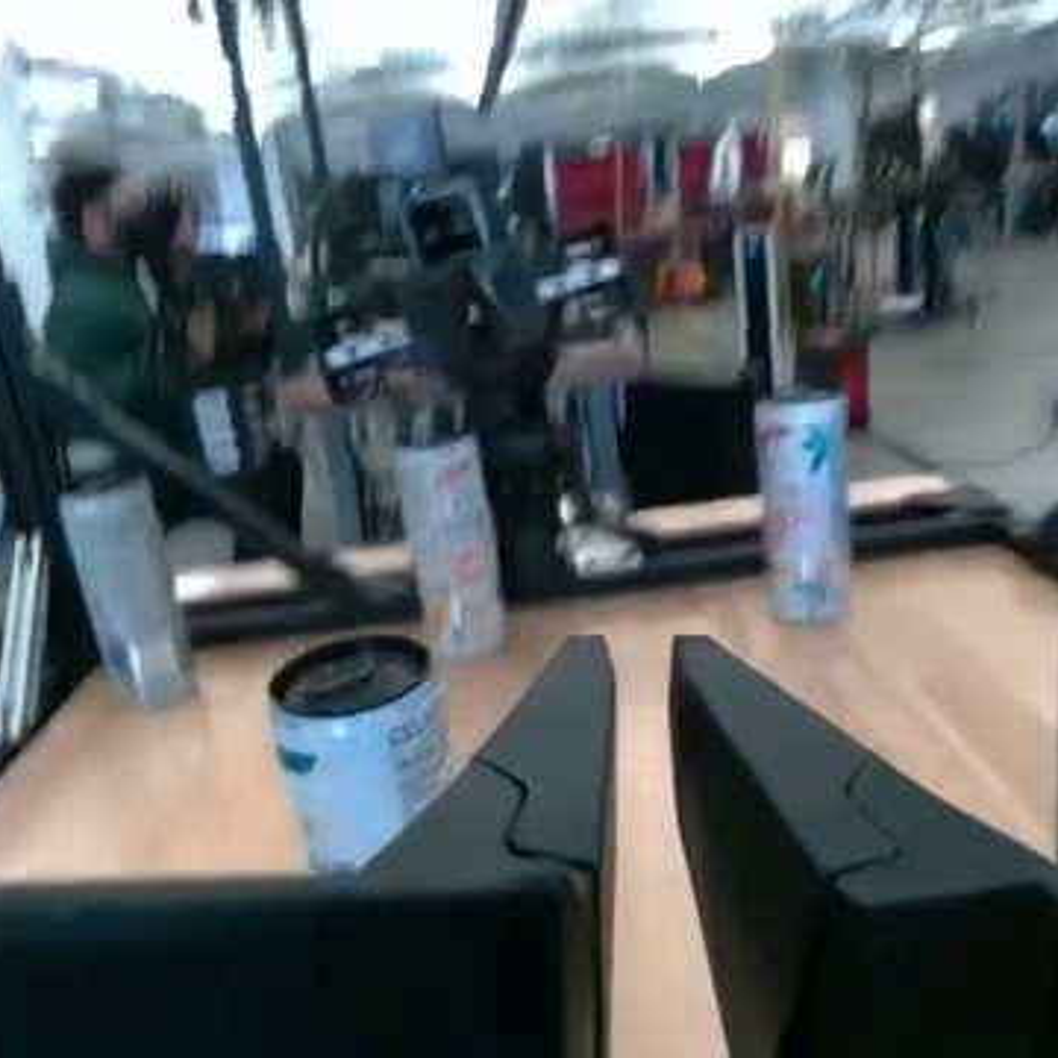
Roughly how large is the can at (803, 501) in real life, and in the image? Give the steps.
True span: about 15.8 cm
Opposite edges: (799, 389), (808, 621)
Span in pixels = sqrt((808 - 799)^2 + (621 - 389)^2) = 232 px
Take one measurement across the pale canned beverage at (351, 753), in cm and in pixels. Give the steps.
True span: about 5.2 cm
Opposite edges: (283, 767), (447, 734)
Span in pixels = sqrt((447 - 283)^2 + (767 - 734)^2) = 167 px
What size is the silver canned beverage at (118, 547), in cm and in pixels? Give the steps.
True span: about 19.3 cm
Opposite edges: (95, 455), (158, 706)
Span in pixels = sqrt((158 - 95)^2 + (706 - 455)^2) = 259 px
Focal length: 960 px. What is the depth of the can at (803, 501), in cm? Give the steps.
Distance from the camera = focal length * true span / span in pixels = 960 * 15.8 / 232 = 65.4 cm
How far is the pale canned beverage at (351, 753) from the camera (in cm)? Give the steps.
Distance from the camera = focal length * true span / span in pixels = 960 * 5.2 / 167 = 29.9 cm
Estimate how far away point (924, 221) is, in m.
4.537
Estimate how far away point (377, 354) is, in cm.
53.6
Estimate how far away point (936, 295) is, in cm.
461.8
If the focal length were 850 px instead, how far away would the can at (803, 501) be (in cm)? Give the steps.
Distance from the camera = focal length * true span / span in pixels = 850 * 15.8 / 232 = 57.9 cm
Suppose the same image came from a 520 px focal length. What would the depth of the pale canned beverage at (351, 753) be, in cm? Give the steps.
Distance from the camera = focal length * true span / span in pixels = 520 * 5.2 / 167 = 16.2 cm
